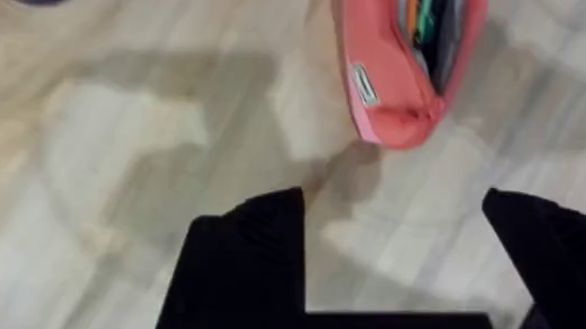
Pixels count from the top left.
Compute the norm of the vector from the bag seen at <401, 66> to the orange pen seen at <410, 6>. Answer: Measured in 3D, the distance from the bag seen at <401, 66> to the orange pen seen at <410, 6> is 0.058 m.
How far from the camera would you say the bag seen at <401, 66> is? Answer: From the lens, the bag seen at <401, 66> is about 0.305 m away.
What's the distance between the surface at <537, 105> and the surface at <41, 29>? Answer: From the surface at <537, 105> to the surface at <41, 29> it is 0.467 m.
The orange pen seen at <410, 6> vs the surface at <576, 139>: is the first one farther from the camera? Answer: no
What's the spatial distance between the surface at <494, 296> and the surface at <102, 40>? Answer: Measured in 3D, the distance from the surface at <494, 296> to the surface at <102, 40> is 0.458 m.
